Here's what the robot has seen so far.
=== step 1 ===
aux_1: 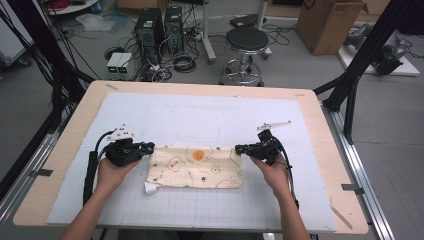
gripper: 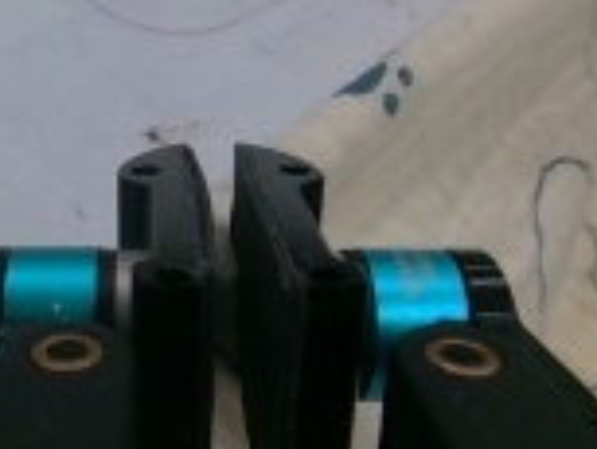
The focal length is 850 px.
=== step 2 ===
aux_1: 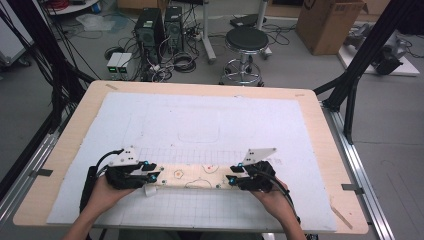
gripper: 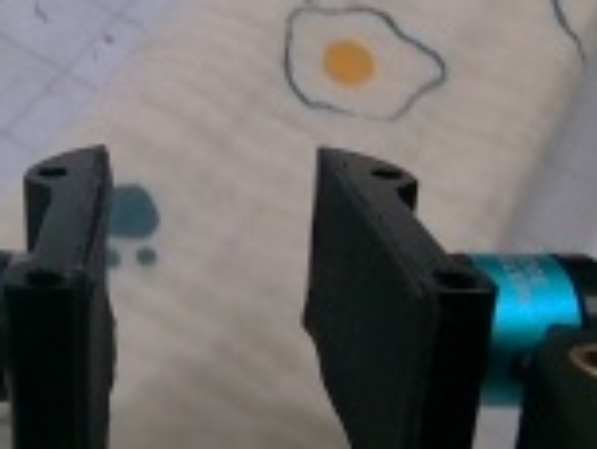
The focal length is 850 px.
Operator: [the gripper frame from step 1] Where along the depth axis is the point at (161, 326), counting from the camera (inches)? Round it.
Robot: Approximately 3 inches.
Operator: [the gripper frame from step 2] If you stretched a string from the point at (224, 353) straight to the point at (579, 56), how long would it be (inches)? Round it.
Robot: Approximately 4 inches.
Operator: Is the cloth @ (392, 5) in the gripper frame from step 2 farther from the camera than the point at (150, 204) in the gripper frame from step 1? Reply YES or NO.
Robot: YES.
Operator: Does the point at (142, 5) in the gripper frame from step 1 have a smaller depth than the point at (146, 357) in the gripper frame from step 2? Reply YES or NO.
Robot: NO.
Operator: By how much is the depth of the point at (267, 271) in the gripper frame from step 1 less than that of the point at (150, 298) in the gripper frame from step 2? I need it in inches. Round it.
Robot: 2 inches.
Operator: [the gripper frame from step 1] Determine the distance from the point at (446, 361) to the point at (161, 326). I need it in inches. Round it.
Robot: Approximately 1 inch.
